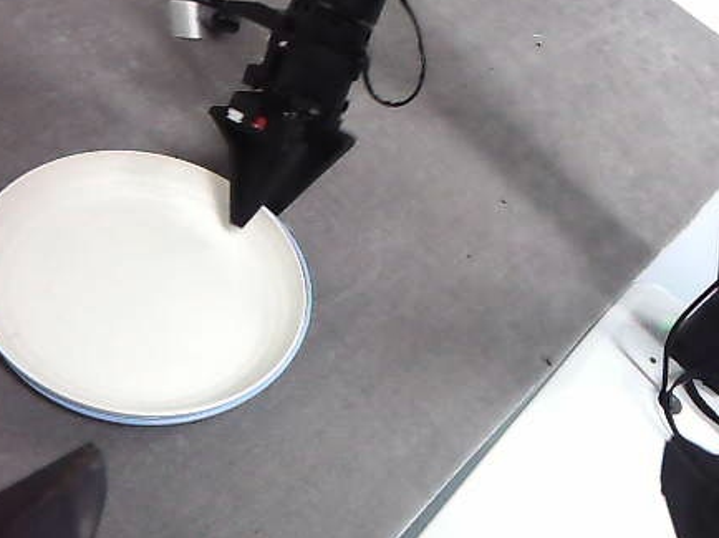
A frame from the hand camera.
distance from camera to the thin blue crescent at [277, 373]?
~479 mm
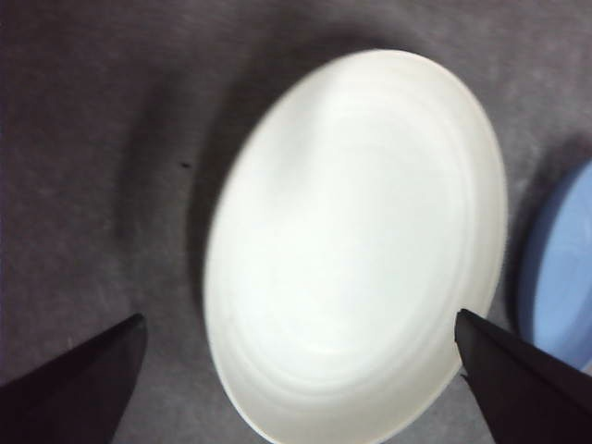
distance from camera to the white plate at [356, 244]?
~234 mm
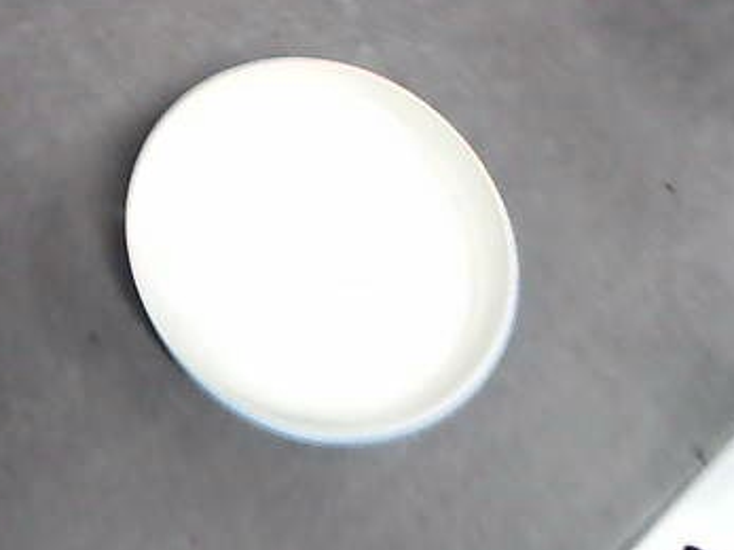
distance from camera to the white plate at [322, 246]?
~507 mm
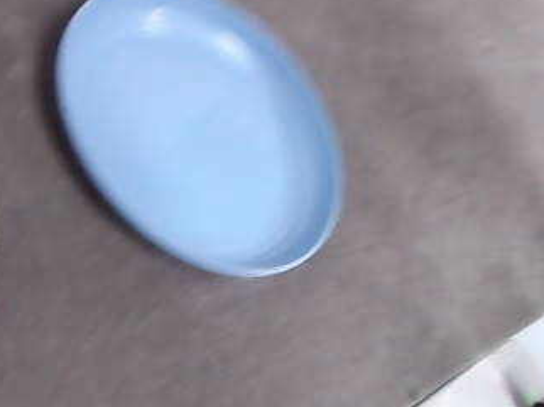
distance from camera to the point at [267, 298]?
~469 mm
